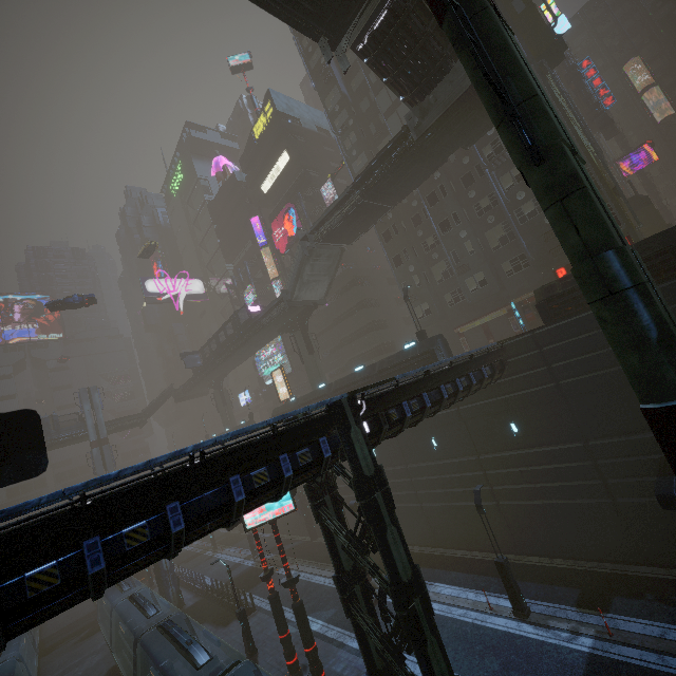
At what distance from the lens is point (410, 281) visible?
3450 cm

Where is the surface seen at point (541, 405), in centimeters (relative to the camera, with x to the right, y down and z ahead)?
(1104, 364, 1836)

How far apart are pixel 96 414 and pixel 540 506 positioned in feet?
186

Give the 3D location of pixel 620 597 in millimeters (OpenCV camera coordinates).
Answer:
(12310, 11298, 14727)

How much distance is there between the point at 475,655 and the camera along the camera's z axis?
1448 cm

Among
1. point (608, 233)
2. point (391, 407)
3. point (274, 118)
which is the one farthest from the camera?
point (274, 118)

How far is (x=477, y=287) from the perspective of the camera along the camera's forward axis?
29750 millimetres

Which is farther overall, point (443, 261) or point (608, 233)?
point (443, 261)

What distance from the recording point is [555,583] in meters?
16.9

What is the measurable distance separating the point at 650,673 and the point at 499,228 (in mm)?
27644

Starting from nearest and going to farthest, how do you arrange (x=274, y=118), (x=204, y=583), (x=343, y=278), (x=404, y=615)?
(x=404, y=615) < (x=204, y=583) < (x=343, y=278) < (x=274, y=118)

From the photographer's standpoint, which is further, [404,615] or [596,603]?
[596,603]

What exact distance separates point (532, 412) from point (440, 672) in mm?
13340

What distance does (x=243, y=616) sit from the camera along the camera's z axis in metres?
20.2

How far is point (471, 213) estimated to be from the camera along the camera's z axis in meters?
30.7

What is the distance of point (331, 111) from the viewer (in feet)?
129

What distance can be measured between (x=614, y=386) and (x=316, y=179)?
4293 centimetres

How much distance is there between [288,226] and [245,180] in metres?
16.6

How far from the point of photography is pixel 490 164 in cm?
2766

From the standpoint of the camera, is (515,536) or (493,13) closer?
(493,13)

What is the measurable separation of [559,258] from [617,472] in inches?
612

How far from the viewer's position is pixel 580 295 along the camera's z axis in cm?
1683

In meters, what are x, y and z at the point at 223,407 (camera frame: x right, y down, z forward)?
(-19.05, 11.50, 56.19)
